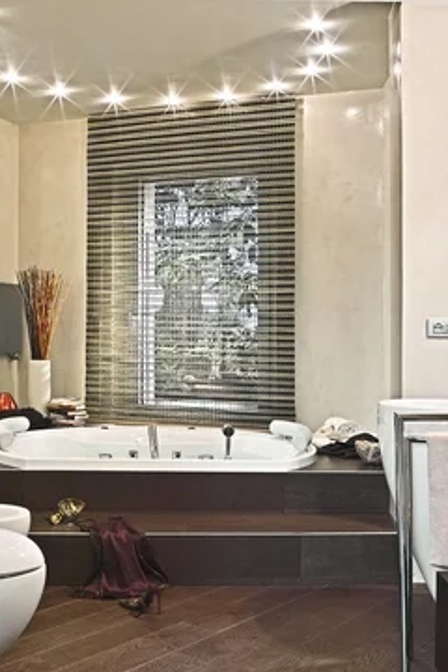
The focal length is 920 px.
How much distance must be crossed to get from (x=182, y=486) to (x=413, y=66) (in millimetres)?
2283

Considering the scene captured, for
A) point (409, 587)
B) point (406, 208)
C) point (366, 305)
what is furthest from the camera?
point (366, 305)

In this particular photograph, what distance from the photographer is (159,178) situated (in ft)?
21.4

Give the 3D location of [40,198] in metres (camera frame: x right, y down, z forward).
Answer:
(-1.38, -1.03, 6.88)

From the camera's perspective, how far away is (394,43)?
4.71 metres

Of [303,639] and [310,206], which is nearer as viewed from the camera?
[303,639]

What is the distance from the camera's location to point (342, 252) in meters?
6.06

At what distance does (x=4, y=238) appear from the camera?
6.79m

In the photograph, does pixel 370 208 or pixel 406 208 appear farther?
pixel 370 208

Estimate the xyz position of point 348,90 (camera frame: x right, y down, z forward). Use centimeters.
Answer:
(81, -160, 605)

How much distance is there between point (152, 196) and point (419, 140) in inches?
102

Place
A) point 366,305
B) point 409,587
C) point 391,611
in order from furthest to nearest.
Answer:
point 366,305, point 391,611, point 409,587

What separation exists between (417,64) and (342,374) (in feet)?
7.40

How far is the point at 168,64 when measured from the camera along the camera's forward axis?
5562 millimetres

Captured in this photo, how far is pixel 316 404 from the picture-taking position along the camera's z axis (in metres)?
6.11

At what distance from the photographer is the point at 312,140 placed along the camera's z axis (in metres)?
6.13

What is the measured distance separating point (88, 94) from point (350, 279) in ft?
7.06

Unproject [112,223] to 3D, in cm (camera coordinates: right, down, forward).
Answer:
(-81, -82, 668)

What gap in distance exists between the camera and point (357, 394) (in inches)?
237

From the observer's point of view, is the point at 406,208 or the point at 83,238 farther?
the point at 83,238

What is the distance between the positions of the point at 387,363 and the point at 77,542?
271 centimetres

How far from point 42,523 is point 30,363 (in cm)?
267

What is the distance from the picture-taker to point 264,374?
20.3 feet
